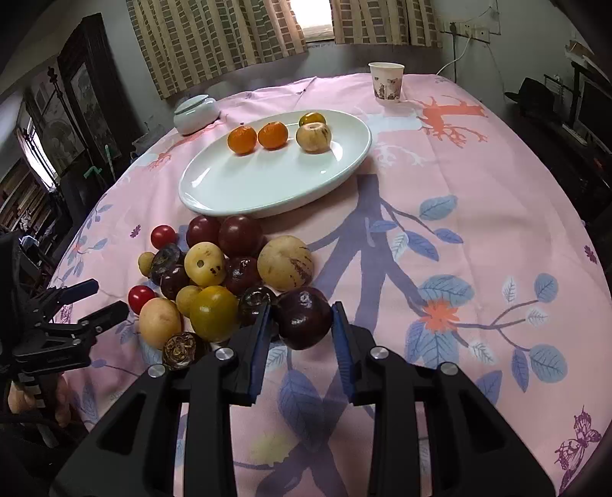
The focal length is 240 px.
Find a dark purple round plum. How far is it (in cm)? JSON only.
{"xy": [304, 318], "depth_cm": 10.5}
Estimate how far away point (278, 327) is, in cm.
11.0
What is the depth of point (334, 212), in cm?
22.2
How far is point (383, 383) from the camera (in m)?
0.06
